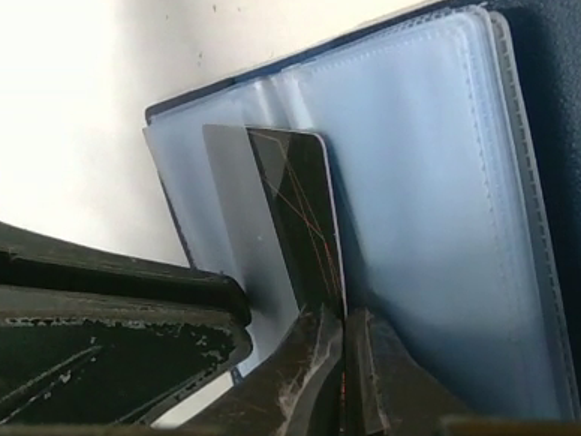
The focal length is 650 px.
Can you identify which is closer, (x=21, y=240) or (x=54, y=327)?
(x=54, y=327)

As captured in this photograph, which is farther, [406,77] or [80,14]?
[80,14]

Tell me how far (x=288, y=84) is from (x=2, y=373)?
9.4cm

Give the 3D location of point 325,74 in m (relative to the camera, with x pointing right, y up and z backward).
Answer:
(0.007, 0.029, -0.132)

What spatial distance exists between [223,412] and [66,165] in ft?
0.825

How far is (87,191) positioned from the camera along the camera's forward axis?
30.0cm

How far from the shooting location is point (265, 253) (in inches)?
6.67

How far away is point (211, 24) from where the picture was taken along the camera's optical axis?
172 millimetres

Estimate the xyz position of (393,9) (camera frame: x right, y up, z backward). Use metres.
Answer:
(0.019, 0.038, -0.119)

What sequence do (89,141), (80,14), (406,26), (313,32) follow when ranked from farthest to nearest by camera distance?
1. (89,141)
2. (80,14)
3. (313,32)
4. (406,26)

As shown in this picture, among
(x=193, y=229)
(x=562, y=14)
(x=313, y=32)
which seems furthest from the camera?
(x=193, y=229)

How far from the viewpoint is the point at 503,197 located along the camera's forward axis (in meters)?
0.102

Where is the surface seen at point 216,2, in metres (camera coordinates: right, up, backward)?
(-0.018, 0.054, -0.167)

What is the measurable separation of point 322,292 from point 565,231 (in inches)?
2.65

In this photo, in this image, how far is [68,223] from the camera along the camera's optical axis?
0.347 m

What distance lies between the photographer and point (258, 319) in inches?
7.26

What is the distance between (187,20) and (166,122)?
0.032 m

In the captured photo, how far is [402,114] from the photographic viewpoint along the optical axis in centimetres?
11.6

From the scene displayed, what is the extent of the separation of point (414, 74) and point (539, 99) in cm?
2.4

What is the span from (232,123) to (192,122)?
0.072 feet

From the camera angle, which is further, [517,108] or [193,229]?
[193,229]

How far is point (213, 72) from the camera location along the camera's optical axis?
7.04 inches

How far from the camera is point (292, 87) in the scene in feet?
0.466
